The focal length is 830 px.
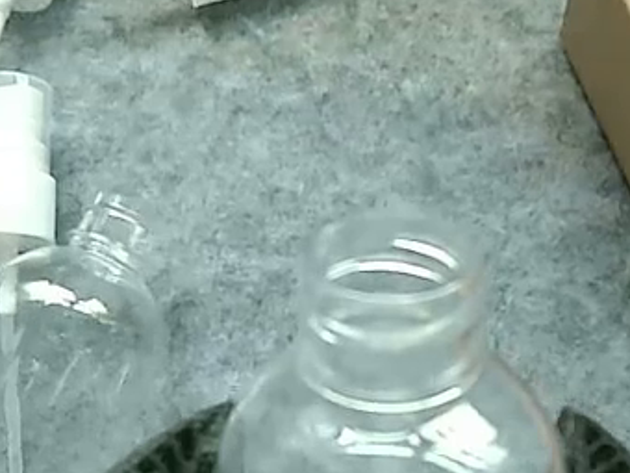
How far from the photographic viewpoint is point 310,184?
212 millimetres

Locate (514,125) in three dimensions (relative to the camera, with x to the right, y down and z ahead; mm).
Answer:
(51, -28, 215)

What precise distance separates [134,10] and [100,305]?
0.10 metres

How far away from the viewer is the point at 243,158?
0.711 feet

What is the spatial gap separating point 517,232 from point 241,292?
6.9cm

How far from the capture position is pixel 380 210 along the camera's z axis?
208 millimetres

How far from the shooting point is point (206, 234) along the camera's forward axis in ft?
0.69

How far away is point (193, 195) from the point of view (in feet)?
0.70

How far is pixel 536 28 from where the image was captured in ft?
0.74

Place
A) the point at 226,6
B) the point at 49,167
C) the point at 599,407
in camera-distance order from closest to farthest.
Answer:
1. the point at 599,407
2. the point at 49,167
3. the point at 226,6

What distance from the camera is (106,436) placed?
0.19m

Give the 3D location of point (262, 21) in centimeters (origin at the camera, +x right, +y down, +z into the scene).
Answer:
(-1.4, -5.9, 23.2)

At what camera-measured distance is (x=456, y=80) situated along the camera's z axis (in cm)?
22.1

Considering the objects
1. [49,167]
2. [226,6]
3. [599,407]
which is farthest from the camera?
[226,6]

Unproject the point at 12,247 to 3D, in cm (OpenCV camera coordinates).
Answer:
(-7.1, 0.3, 19.7)

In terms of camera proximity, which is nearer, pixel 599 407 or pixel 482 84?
pixel 599 407

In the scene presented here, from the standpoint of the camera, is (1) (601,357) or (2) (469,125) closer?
(1) (601,357)

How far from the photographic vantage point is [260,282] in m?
0.20

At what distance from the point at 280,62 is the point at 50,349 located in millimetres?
96

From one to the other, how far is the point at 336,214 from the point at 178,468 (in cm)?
10.8

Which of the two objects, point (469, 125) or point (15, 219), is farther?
point (469, 125)
